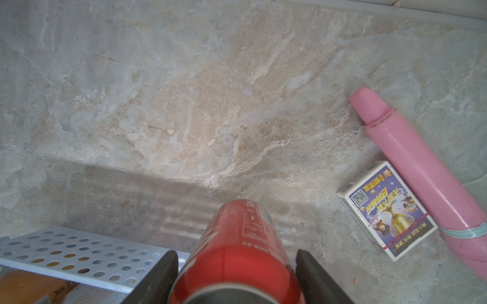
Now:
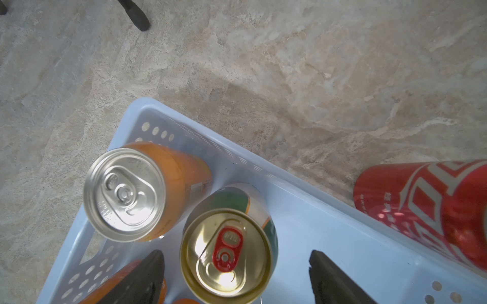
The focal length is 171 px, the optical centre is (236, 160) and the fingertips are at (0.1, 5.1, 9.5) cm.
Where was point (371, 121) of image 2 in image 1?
[219, 163]
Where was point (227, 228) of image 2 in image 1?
out of view
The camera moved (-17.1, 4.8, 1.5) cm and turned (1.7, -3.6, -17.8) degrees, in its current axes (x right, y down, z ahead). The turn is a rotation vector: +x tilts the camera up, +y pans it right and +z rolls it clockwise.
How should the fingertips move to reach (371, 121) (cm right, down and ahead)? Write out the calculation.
Same point in image 1: (219, 163)
Lens distortion: small
Corrected for the turn = (219, 163) rotated by (-1.7, 3.6, 17.8) degrees = (229, 164)
Shift in x = 229 - 371 = -142 px
Pixels from centre = 229 - 236 = -7 px
Depth = (focal length * move right - pixels from centre * move ahead) / shift = (171 * (-17.1) - (-7) * 1.5) / (-142) = (-2924.1 - (-10.5)) / (-142) = -2913.6 / (-142) = 20.5 cm
Right of the camera: about 16.3 cm
Down from the camera: about -4.4 cm
Offset = (right, down, depth) - fingertips = (16.3, -4.4, 20.5) - (0.1, 5.1, 9.5) = (16.2, -9.5, 11.0) cm
Would closing now pinch that exact spot? no
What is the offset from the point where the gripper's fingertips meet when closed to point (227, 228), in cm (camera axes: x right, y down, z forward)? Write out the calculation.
Same point in image 1: out of view, so can't triangulate
Depth by eye: about 10.0 cm
Right of the camera: about -0.5 cm
Down from the camera: about 3.7 cm
Offset = (right, down, depth) - fingertips = (-0.5, 3.7, 10.0) - (0.1, 5.1, 9.5) = (-0.6, -1.4, 0.5) cm
Would closing now pinch that exact spot? maybe
